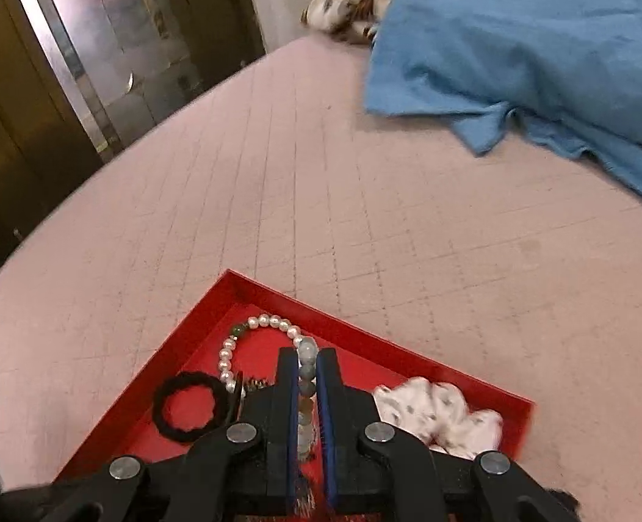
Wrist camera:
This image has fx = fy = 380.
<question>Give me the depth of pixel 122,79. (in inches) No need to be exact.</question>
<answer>about 29 inches</answer>
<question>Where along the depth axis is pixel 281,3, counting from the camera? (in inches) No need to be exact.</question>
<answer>about 37 inches</answer>
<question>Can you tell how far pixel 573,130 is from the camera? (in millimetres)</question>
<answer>about 374 millimetres</answer>
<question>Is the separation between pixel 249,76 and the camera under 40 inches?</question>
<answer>yes</answer>
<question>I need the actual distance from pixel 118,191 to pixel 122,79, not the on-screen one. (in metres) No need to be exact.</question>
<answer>about 0.50 metres</answer>
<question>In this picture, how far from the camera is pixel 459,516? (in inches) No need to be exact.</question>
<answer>about 3 inches</answer>
